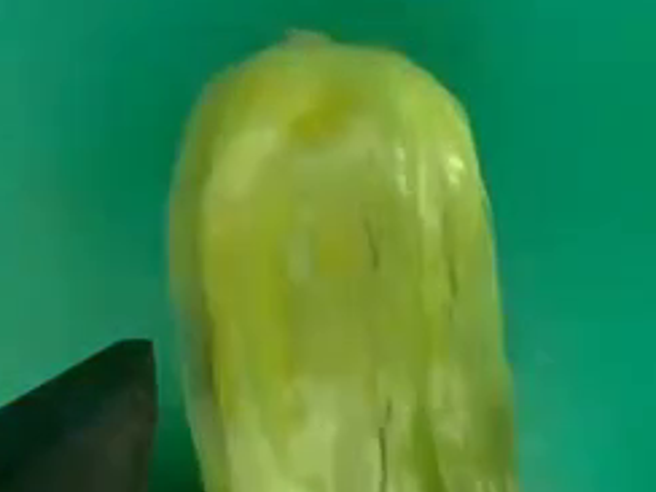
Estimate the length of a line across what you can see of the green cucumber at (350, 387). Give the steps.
Physical size ~ 4.2 cm
Edges: (189, 408), (509, 368)
Size in the image = sqrt((509 - 189)**2 + (408 - 368)**2) = 322 px
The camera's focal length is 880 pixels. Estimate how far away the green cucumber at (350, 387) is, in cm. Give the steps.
Depth = focal length * physical size / size in the image = 880 * 4.2 / 322 = 11.5 cm
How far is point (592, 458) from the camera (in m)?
0.15
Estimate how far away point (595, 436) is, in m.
0.15
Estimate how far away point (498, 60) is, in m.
0.13
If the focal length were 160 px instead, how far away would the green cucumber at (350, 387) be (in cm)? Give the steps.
Depth = focal length * physical size / size in the image = 160 * 4.2 / 322 = 2.1 cm
